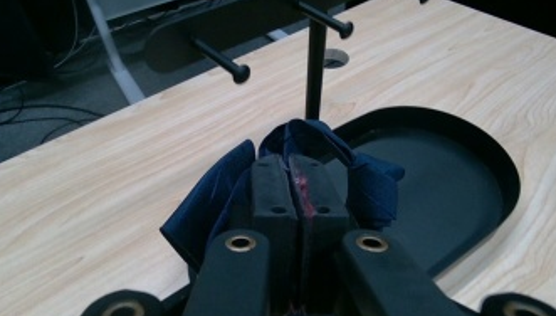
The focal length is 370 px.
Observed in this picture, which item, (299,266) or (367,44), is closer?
(299,266)

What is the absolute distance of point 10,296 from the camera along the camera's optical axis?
0.916 ft

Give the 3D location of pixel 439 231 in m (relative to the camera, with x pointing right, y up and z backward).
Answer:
(0.134, -0.062, -0.315)

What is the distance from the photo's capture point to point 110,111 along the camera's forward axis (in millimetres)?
1422

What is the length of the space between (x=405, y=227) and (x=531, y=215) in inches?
4.28

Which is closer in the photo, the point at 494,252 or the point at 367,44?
the point at 494,252

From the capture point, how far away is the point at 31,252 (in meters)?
0.31

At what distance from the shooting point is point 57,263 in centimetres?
30.0

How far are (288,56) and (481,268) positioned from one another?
34.2 cm

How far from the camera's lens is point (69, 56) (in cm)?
167.3

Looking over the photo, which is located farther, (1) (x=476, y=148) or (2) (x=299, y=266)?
(1) (x=476, y=148)

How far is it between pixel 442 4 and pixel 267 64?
1.006 feet

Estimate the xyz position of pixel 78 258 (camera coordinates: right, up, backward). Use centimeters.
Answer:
(-17.5, -8.8, -30.3)

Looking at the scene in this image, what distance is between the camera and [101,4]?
1394mm

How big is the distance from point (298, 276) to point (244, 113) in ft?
1.17

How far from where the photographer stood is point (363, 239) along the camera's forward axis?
74 millimetres

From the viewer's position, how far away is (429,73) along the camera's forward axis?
47.0 cm
